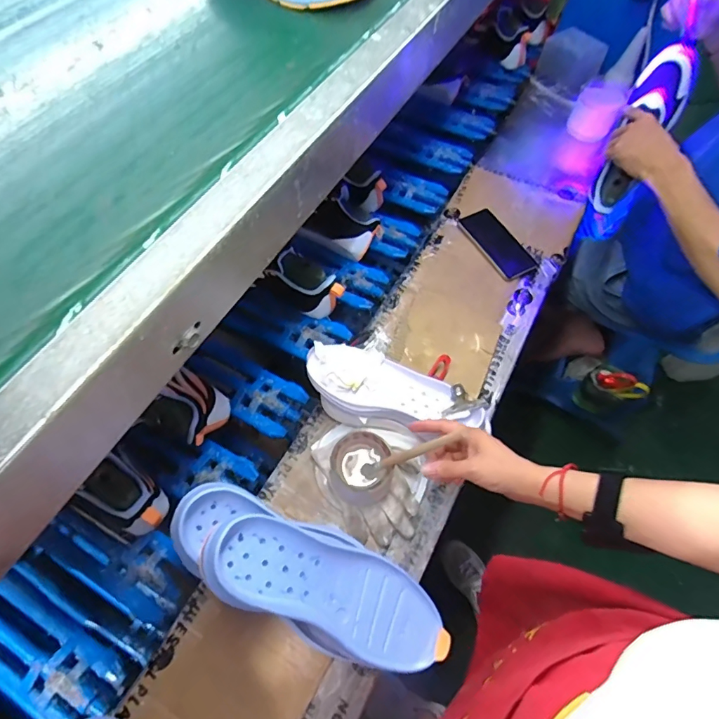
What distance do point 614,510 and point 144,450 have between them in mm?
615

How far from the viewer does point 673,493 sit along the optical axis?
0.39 meters

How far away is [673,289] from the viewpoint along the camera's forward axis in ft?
2.77

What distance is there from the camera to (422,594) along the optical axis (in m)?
0.50

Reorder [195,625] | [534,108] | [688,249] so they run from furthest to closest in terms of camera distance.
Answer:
[534,108] > [688,249] > [195,625]

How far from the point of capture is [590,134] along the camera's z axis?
1023mm

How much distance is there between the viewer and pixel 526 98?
1124 millimetres

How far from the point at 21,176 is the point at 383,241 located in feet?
2.05

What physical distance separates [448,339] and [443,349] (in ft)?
0.07

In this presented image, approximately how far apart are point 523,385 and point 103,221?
1.40 m

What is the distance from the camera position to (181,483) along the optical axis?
2.155 feet

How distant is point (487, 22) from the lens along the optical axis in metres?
1.25

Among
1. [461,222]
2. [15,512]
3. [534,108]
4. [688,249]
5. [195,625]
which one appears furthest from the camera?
[534,108]

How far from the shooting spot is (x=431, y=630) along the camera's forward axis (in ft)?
1.61

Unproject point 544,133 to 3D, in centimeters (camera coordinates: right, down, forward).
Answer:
(46.2, -56.6, 112.2)

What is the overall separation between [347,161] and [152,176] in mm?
199

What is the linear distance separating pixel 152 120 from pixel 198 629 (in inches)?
21.76

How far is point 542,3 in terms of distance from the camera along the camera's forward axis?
123.1 cm

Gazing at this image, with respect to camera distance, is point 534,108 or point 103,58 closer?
point 103,58

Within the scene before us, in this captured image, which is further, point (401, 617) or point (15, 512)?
point (401, 617)

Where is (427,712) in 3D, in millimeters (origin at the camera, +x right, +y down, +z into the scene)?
(156, 802, 1021)

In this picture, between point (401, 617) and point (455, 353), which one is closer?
point (401, 617)

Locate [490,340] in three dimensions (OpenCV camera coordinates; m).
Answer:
(0.213, -0.031, 0.731)
